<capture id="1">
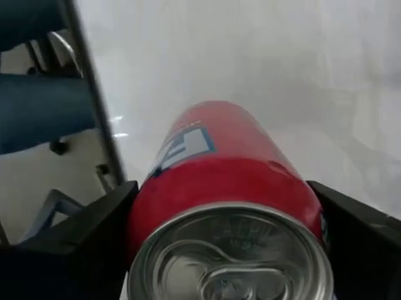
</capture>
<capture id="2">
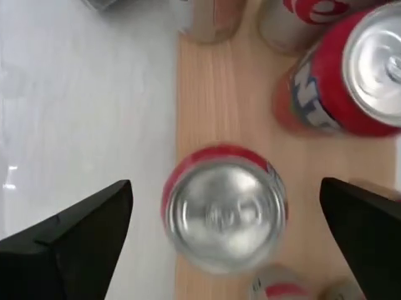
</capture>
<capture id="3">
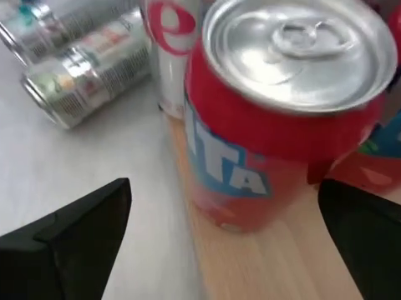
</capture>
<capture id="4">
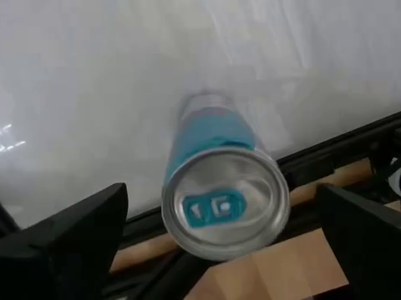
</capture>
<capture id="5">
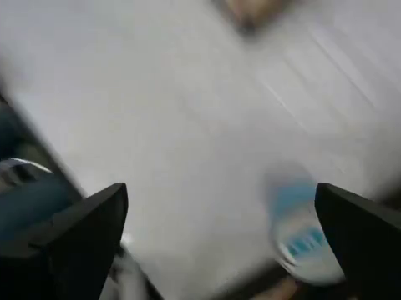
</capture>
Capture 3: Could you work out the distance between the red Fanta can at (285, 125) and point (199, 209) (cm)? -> 11 cm
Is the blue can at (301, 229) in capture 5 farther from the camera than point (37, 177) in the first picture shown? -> no
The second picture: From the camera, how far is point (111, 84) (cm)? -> 29 cm
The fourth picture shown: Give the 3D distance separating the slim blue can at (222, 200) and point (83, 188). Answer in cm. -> 19 cm
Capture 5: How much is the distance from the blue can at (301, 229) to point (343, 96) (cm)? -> 17 cm
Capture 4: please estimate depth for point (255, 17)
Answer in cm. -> 21 cm
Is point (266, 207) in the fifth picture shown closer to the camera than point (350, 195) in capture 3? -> no
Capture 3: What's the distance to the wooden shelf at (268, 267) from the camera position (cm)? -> 16 cm
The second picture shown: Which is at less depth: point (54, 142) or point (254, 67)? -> point (254, 67)
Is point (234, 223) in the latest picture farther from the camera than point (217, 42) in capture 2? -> yes
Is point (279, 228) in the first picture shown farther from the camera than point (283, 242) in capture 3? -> no
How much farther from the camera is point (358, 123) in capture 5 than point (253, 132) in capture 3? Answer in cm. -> 20 cm
